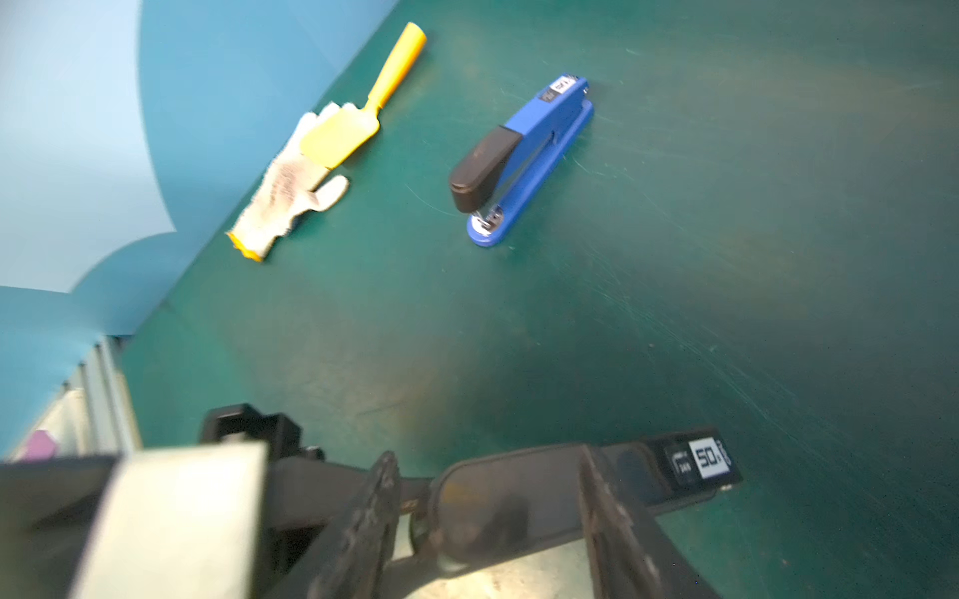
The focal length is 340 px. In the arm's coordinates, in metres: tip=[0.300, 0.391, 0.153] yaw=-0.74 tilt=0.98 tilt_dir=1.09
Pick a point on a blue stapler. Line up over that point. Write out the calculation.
Blue stapler: at (504, 169)
Spot straight below the gripper: (560, 459)
Error right in the image ≈ -0.013 m
Error up in the image ≈ 0.180 m
Image right, in the arm's axes = (cos(yaw), sin(yaw)) = (cos(-0.74), sin(-0.74)) = (0.738, -0.674)
Image up, in the arm's axes = (-sin(yaw), cos(yaw)) = (0.674, 0.738)
Move = error right · image right + error up · image up = -0.013 · (0.738, -0.674) + 0.180 · (0.674, 0.738) = (0.112, 0.142) m
Goal = tip + move = (0.300, 0.391) + (0.112, 0.142) = (0.412, 0.533) m
Distance to move = √(0.112² + 0.142²) = 0.181 m
Lined up to begin with (within 0.02 m)? 0.181 ≥ 0.02, so no
